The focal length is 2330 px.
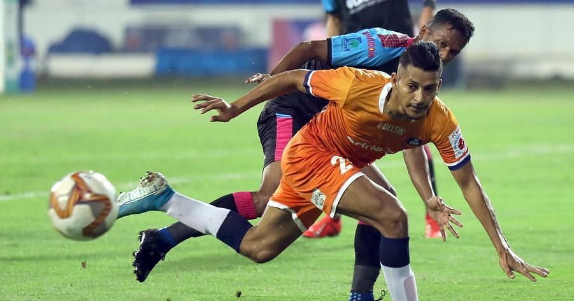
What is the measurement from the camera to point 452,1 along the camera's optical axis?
78.1 metres

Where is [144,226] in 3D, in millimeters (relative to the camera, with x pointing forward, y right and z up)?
(17953, -1093, -588)

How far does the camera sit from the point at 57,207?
1127 cm

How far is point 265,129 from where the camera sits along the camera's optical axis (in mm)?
14231

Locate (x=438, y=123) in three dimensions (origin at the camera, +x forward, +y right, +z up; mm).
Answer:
(10945, 712, 129)

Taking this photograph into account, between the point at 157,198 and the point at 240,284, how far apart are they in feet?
4.54

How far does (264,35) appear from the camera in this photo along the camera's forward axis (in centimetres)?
7972

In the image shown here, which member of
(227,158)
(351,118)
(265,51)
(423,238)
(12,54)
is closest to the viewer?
(351,118)

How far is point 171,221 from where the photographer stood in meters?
18.5

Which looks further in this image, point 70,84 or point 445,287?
point 70,84

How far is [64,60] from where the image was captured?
79.0 meters

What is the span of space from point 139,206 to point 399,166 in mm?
14730

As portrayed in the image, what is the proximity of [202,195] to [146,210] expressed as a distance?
8.16 meters

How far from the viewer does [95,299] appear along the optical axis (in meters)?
12.5

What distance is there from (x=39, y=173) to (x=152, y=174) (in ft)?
40.2

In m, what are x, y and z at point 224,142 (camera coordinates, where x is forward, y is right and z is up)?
(32.08, -0.86, 0.11)

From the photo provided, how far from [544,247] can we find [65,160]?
1149 centimetres

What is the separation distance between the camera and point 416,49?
10549 millimetres

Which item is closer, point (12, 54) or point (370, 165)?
point (370, 165)

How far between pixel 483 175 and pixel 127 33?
5597cm

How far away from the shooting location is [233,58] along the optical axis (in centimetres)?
7336

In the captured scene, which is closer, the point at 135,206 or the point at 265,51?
the point at 135,206

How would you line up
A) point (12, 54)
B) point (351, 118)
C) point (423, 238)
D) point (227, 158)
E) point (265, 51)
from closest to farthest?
point (351, 118)
point (423, 238)
point (227, 158)
point (12, 54)
point (265, 51)
